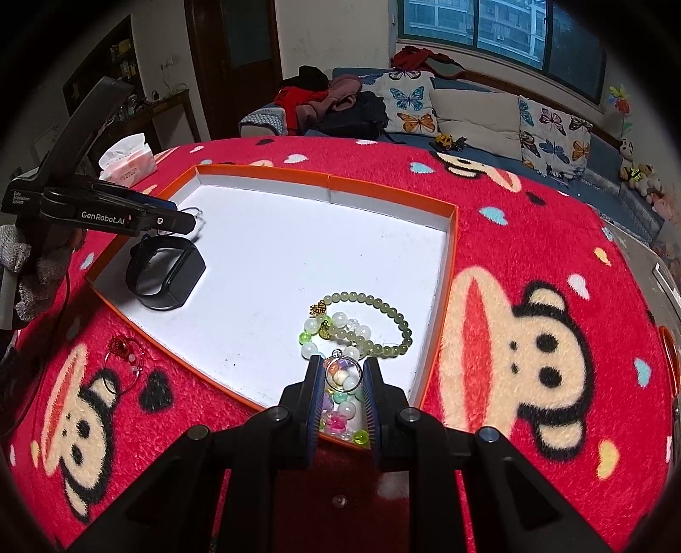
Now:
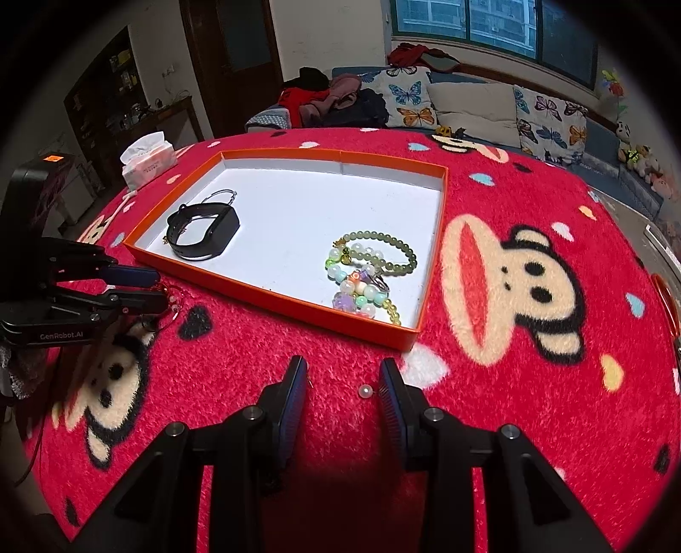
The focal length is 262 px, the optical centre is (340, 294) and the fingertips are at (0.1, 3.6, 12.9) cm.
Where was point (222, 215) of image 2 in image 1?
[183, 259]
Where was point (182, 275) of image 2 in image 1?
[140, 331]
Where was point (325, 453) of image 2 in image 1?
out of view
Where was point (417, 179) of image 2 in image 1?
[419, 216]
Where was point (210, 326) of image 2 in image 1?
[170, 398]
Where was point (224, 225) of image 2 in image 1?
[185, 271]
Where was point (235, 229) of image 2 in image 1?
[200, 272]
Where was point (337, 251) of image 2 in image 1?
[314, 322]
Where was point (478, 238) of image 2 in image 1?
[486, 301]
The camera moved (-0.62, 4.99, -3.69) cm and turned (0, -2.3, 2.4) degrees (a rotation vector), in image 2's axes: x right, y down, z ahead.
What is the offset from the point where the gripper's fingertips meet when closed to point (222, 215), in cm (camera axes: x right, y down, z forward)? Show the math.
Same point in image 1: (183, 259)
Lens distortion: too large to triangulate
Depth by eye ≈ 21.2 cm
Right of the camera ≈ -10.7 cm
Down from the camera ≈ -7.1 cm
Offset = (right, down, depth) − fingertips = (-10.7, -7.1, 21.2) − (0.1, 3.6, 12.9) = (-10.8, -10.7, 8.3) cm
Is that point where the fingertips would close? no
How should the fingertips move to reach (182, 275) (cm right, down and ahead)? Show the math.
Same point in image 1: (140, 331)
Lens distortion: too large to triangulate
Depth by eye ≈ 19.3 cm
Right of the camera ≈ -13.4 cm
Down from the camera ≈ -1.6 cm
Offset = (right, down, depth) − fingertips = (-13.4, -1.6, 19.3) − (0.1, 3.6, 12.9) = (-13.5, -5.2, 6.4) cm
Is that point where the fingertips would close? no
